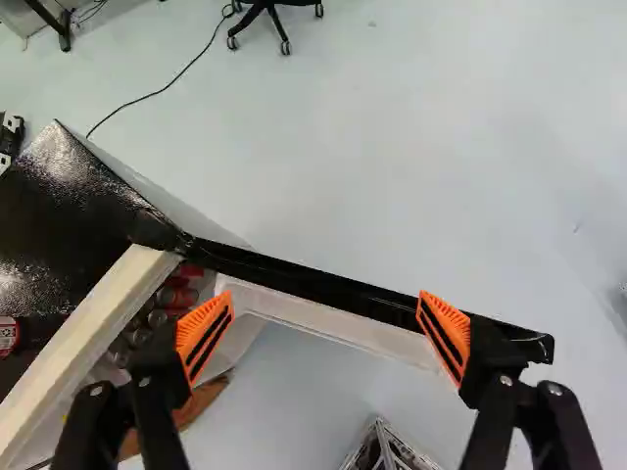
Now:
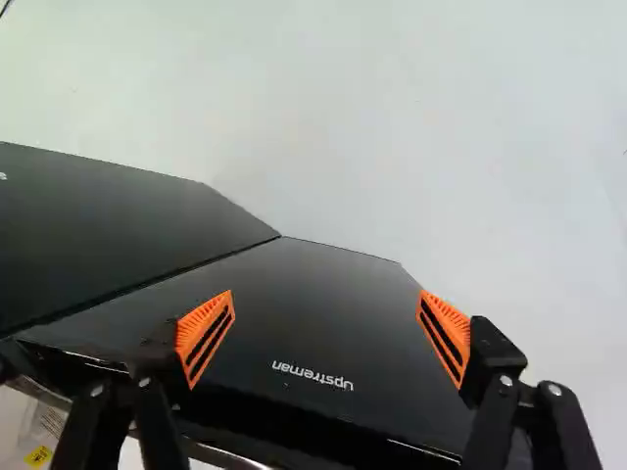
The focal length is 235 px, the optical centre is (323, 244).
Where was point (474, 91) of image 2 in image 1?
[447, 188]
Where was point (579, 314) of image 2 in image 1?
[574, 375]
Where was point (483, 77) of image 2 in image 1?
[452, 180]
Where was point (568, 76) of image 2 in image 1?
[515, 181]
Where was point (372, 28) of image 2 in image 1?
[374, 149]
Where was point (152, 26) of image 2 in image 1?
[225, 136]
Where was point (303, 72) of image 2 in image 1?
[326, 171]
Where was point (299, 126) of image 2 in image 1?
[320, 203]
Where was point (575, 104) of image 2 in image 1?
[524, 198]
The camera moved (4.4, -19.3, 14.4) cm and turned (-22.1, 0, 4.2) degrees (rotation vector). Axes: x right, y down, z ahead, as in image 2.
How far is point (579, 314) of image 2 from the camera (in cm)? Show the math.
Match in image 1: (574, 375)
Lens distortion: too large to triangulate
Depth by eye ≈ 85.2 cm
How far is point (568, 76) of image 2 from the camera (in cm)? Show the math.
Match in image 1: (515, 181)
Lens distortion: too large to triangulate
Depth by eye ≈ 76.7 cm
